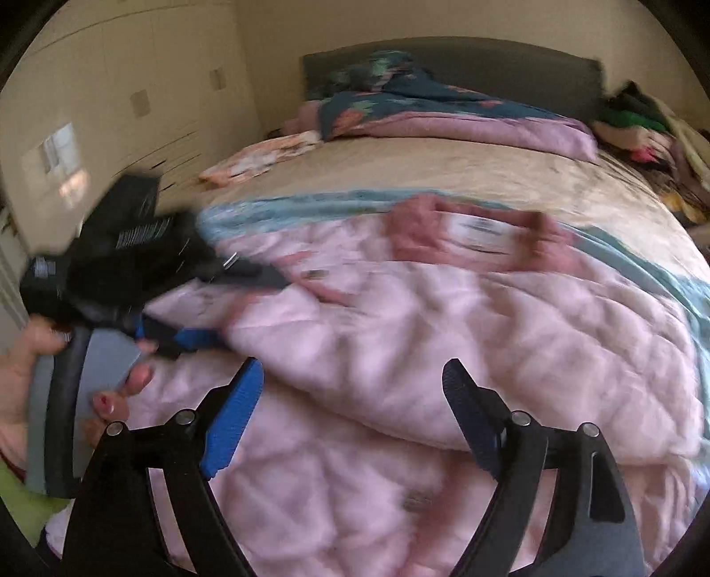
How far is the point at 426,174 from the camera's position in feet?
1.89

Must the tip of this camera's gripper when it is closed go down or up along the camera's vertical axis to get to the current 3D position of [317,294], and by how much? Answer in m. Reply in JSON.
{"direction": "up", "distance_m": 0.034}

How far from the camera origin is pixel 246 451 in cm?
14.8

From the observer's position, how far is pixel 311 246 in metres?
0.33

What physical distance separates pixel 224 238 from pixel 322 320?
35.7 cm

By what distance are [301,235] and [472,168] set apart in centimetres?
50.1

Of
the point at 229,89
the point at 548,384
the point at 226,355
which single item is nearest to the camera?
the point at 548,384

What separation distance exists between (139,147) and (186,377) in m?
2.04

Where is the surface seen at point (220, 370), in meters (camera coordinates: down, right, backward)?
(0.067, -0.111, -0.203)

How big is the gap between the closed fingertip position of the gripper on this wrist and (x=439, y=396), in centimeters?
4.9

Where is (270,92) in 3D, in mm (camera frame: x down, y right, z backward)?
(-1814, -752, -1918)

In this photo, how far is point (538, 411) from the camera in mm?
113

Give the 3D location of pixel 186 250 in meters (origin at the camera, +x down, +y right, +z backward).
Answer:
(-0.016, -0.065, -0.091)

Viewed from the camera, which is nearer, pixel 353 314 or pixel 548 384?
pixel 548 384

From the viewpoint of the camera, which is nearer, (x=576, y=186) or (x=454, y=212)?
(x=454, y=212)

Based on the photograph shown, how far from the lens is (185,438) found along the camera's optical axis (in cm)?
6.1

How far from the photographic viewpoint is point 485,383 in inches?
5.21

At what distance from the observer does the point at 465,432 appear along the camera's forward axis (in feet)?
0.26

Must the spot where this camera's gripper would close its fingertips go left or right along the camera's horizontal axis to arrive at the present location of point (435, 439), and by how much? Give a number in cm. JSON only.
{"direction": "right", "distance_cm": 4.4}

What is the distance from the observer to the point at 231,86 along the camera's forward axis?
5.750 feet

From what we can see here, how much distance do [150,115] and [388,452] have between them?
2289 mm

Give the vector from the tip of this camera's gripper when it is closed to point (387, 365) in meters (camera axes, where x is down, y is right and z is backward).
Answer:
(0.004, 0.018, -0.018)

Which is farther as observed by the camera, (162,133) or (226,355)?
(162,133)

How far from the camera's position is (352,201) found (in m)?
0.44

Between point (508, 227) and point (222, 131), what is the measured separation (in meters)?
2.45

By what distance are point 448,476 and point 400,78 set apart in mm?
1466

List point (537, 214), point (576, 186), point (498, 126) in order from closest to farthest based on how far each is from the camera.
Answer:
point (537, 214) → point (576, 186) → point (498, 126)
